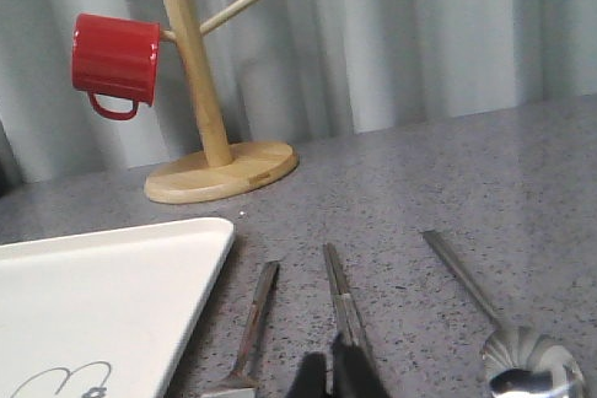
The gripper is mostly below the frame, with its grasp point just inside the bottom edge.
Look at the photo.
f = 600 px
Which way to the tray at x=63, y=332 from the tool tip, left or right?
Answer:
Left, as far as I can tell.
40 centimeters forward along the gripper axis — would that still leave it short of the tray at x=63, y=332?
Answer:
no
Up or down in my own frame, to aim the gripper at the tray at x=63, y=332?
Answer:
Go down.
